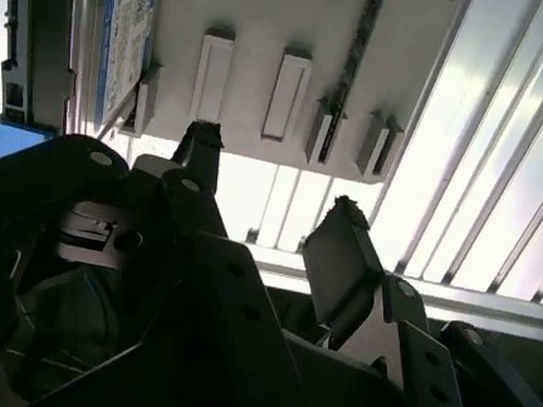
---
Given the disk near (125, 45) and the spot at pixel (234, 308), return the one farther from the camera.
the disk near (125, 45)
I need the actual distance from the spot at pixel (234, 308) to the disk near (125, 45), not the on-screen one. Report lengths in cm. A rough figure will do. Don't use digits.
eighteen centimetres
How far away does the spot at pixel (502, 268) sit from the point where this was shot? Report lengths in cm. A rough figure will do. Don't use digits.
forty centimetres
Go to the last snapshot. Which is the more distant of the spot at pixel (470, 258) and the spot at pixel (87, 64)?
the spot at pixel (470, 258)
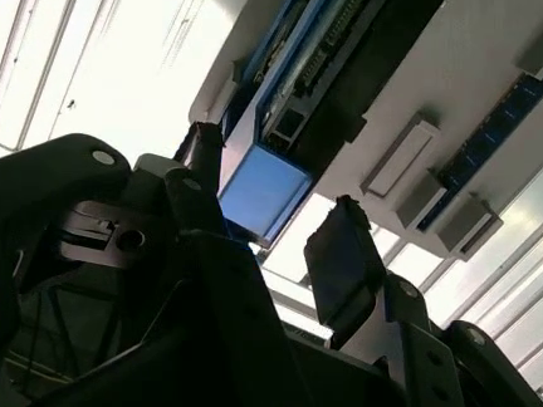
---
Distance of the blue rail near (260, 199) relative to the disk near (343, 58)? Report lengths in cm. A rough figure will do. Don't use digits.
five centimetres
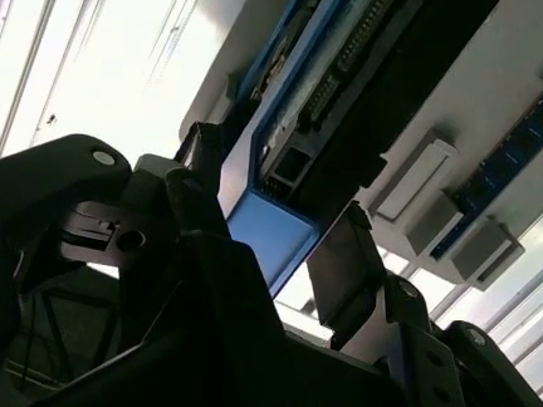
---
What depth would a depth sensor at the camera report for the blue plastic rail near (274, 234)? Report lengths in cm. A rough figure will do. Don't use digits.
thirteen centimetres
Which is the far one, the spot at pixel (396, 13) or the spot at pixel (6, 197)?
the spot at pixel (396, 13)
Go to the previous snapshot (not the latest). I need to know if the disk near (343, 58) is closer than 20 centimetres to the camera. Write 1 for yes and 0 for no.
1
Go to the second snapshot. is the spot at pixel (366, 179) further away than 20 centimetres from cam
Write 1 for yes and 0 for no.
1
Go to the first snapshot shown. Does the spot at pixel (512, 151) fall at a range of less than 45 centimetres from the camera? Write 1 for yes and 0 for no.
1
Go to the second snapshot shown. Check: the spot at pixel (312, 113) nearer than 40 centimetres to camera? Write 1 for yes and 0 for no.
1
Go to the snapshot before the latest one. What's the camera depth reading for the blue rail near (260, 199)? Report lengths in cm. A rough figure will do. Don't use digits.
sixteen centimetres
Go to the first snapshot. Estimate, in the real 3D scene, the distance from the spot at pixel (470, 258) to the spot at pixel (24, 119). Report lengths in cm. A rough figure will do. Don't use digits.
thirty-four centimetres
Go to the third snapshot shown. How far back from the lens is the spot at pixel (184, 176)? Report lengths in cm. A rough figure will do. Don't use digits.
twelve centimetres
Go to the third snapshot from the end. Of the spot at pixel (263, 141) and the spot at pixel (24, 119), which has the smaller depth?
the spot at pixel (24, 119)
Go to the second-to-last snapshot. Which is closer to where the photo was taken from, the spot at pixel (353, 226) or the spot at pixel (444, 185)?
the spot at pixel (353, 226)
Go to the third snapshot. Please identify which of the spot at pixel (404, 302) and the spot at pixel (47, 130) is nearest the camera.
the spot at pixel (404, 302)
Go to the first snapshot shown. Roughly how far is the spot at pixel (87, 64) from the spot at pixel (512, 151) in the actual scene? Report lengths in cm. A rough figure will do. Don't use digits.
twenty-nine centimetres
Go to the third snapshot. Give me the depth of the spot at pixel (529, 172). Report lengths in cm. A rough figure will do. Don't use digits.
twenty-nine centimetres
